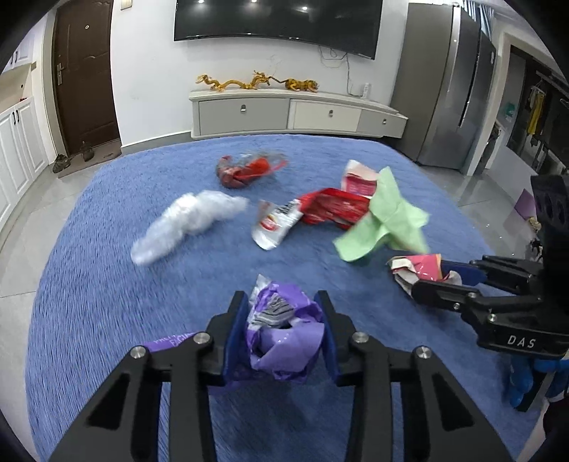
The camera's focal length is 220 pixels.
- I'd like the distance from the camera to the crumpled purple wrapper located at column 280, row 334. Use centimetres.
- 8.5 centimetres
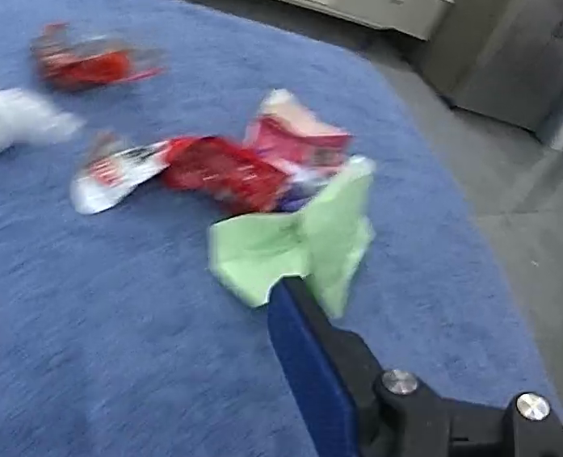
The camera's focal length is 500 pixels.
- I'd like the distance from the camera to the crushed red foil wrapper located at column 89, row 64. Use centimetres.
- 25.7 centimetres
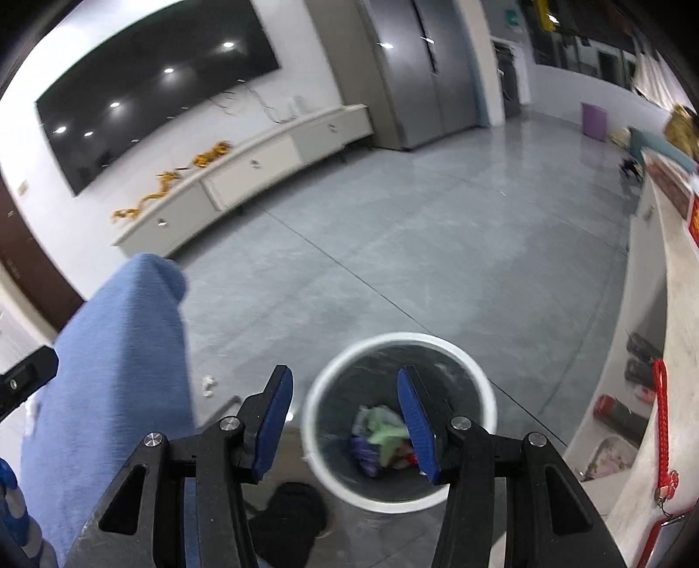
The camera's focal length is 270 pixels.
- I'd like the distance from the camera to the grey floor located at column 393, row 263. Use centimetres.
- 88.1 centimetres
